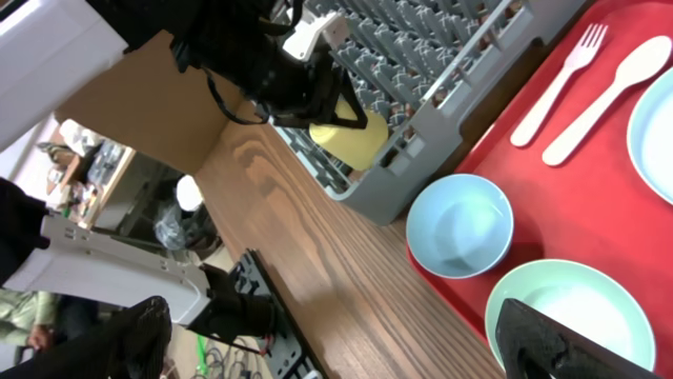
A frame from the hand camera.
Which way is the plate seen at (564,288) from the gripper, left or right?
=> right
Along the approach vector, what's the offset from the TCP to the plate seen at (564,288) in millimetres? A rough figure will do.
=> 186
Robot self-check: advance 600 millimetres in gripper direction; still short of the bowl seen at (461,217)? Return a boolean.
=> false
How far sideways must you move the gripper to be aligned with the bowl seen at (461,217) in millimetres? A rough figure will do. Positive means right.
=> 155
